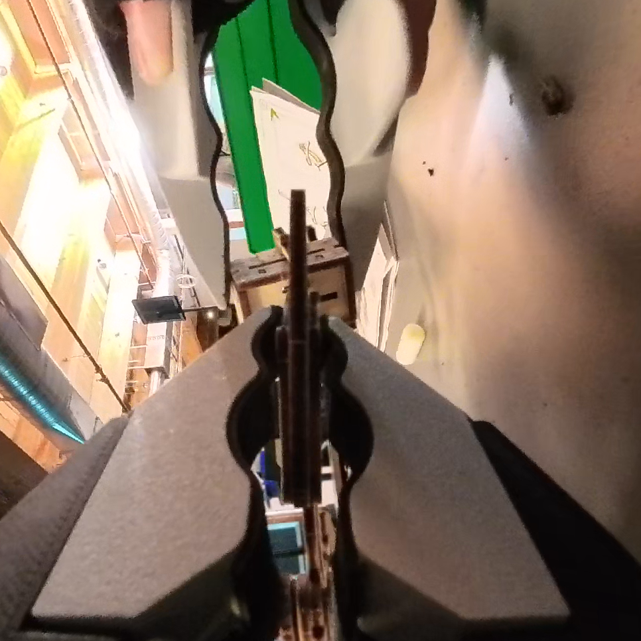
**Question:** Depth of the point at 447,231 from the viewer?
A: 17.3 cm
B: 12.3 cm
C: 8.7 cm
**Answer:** A

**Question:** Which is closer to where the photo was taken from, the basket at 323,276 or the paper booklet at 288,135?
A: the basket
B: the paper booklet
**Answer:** A

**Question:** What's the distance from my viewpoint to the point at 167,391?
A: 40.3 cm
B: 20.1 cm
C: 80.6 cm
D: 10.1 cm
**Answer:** D

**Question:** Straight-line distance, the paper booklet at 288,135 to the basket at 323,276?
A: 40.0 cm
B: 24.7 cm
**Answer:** B

